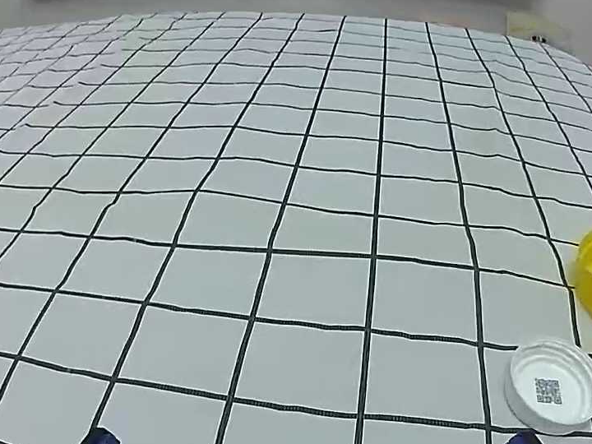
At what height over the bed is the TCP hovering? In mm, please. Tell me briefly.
The tips are 35mm up.
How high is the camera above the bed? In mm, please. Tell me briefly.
It's 154mm up.
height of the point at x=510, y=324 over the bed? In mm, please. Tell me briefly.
It's 0mm up.
